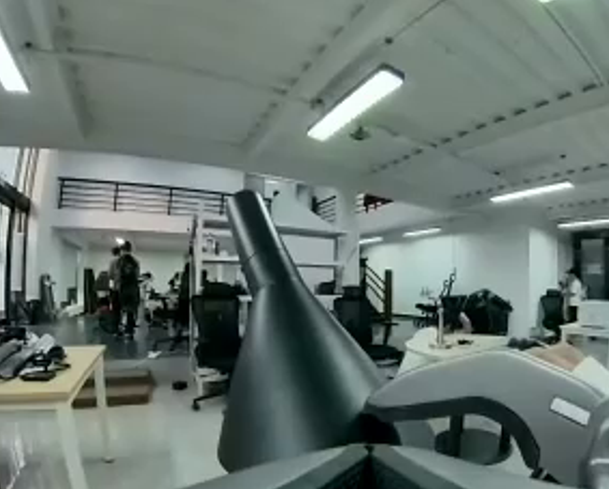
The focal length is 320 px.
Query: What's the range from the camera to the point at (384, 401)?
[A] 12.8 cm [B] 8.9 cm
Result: [A]
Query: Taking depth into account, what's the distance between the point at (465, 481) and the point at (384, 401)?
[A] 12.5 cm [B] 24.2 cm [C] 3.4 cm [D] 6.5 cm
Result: [D]
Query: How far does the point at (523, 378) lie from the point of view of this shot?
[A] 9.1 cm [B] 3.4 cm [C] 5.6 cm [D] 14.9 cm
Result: [A]
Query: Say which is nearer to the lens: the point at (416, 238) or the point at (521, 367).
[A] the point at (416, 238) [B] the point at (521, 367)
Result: [B]
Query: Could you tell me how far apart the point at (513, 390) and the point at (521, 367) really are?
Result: 0.9 cm
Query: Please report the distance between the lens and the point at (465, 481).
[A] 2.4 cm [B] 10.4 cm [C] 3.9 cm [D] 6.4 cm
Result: [D]
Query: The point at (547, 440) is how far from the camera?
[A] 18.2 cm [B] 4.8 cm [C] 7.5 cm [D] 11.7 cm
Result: [C]
